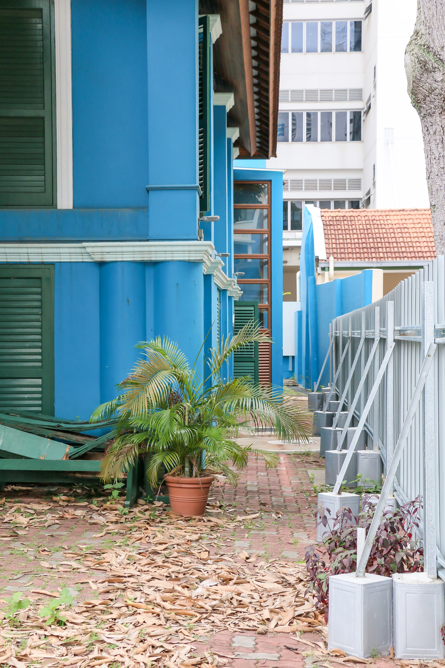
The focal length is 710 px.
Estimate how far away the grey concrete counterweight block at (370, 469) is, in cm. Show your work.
Edges: (370, 449), (370, 482)
Real span ≈ 32.2 cm
Span in the image = 482 − 449 = 33 px
Distance = focal length × real span ÷ span in the image = 710 × 32.2 ÷ 33 = 692.8 cm
